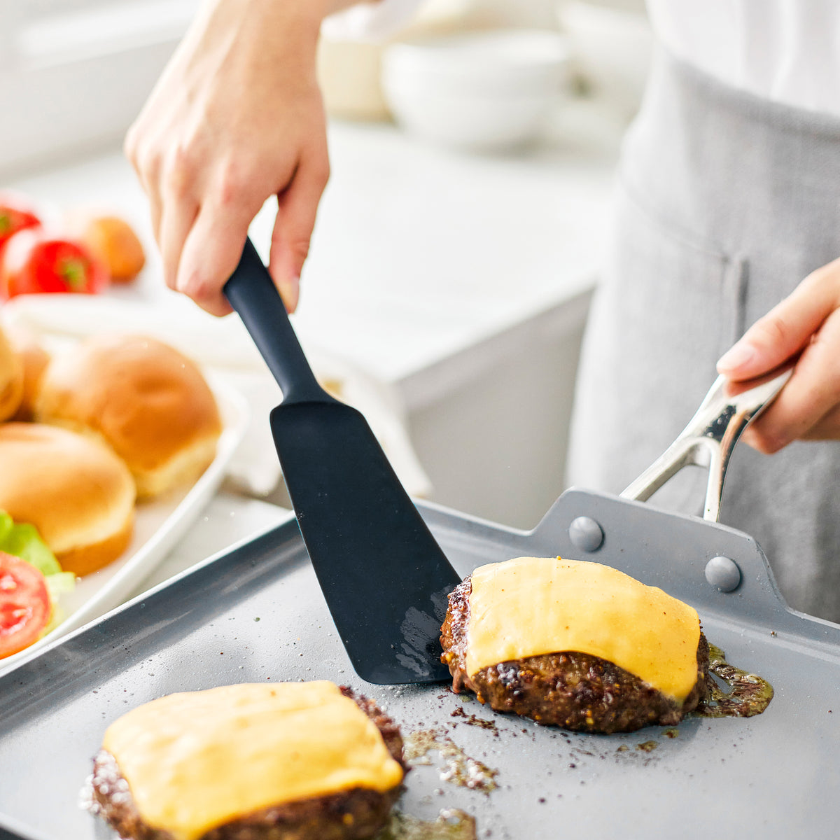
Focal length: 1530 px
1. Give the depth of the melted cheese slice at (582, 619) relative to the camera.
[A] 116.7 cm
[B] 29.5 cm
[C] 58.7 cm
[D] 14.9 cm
[C] 58.7 cm
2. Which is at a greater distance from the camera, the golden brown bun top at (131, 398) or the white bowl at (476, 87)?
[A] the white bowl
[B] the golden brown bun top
[A] the white bowl
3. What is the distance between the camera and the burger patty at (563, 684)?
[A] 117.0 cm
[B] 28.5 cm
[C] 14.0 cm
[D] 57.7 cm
[D] 57.7 cm
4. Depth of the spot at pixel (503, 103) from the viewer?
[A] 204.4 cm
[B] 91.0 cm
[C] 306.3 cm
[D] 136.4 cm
[D] 136.4 cm
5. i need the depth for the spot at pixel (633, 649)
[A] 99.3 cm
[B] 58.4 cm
[B] 58.4 cm
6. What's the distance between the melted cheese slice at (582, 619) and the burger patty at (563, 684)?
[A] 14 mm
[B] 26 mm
[B] 26 mm
